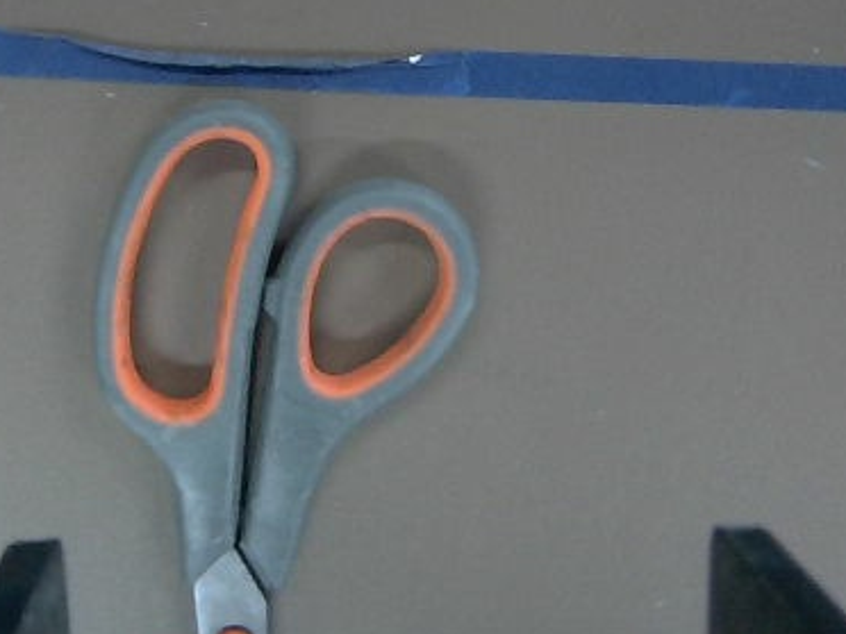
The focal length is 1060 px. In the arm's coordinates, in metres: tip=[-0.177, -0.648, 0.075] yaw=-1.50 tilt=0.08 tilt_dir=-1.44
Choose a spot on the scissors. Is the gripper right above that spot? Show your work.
Scissors: pixel (244, 473)
Where the gripper would land: (336, 419)
Error right in the picture ≈ -0.020 m
Error up in the picture ≈ -0.013 m
Picture right, in the arm's axes = (cos(yaw), sin(yaw)) = (cos(-1.50), sin(-1.50)) = (0.071, -0.997)
Picture up, in the arm's axes = (-sin(yaw), cos(yaw)) = (0.997, 0.071)
Move = error right × picture right + error up × picture up = -0.020 × (0.071, -0.997) + (-0.013) × (0.997, 0.071) = (-0.014, 0.019) m
New position = tip + move = (-0.177, -0.648) + (-0.014, 0.019) = (-0.191, -0.629) m
Length of the move = √((-0.014)² + 0.019²) = 0.024 m
Lined up (within 0.02 m)? 0.024 ≥ 0.02, so no
